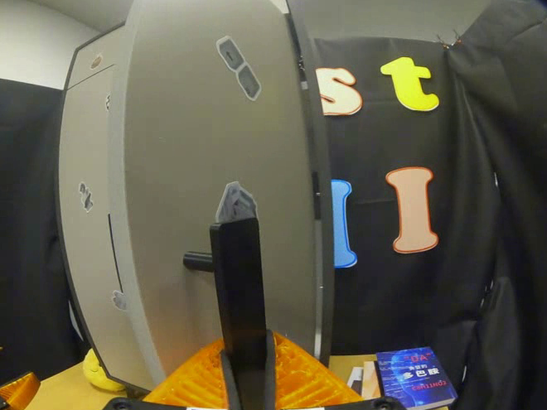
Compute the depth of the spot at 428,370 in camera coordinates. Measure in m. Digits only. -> 0.462
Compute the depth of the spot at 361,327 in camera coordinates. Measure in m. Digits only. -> 0.817
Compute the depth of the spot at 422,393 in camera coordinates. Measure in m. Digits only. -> 0.380
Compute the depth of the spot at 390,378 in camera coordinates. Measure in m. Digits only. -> 0.469
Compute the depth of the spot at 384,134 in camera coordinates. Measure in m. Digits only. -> 0.832
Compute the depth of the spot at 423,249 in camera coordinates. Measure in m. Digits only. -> 0.792
